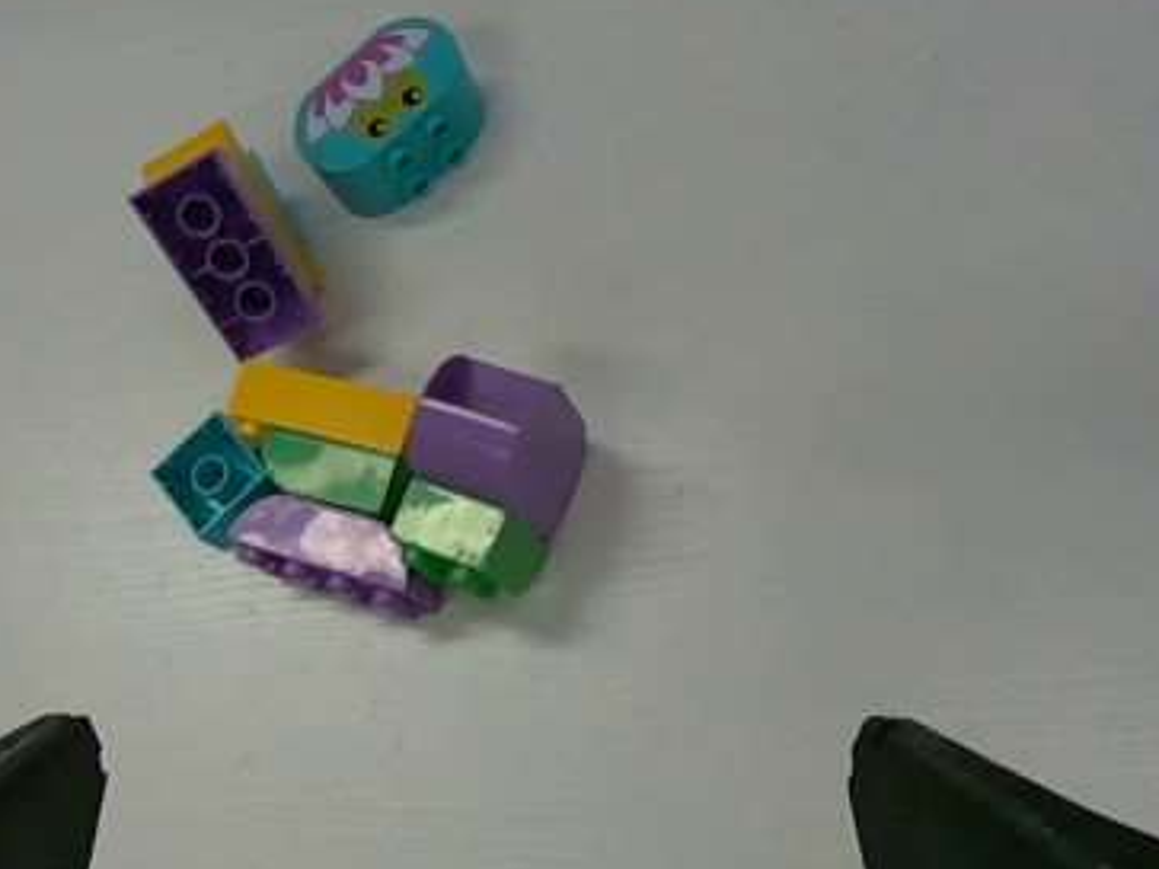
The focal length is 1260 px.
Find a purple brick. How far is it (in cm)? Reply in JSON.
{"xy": [199, 212], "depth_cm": 39.4}
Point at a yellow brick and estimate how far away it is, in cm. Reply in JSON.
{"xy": [276, 397], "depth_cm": 39.7}
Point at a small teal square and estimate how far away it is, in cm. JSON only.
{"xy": [212, 474], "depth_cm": 41.6}
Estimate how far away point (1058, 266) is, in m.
0.364
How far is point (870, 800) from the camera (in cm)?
14.2
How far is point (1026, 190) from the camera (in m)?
0.372
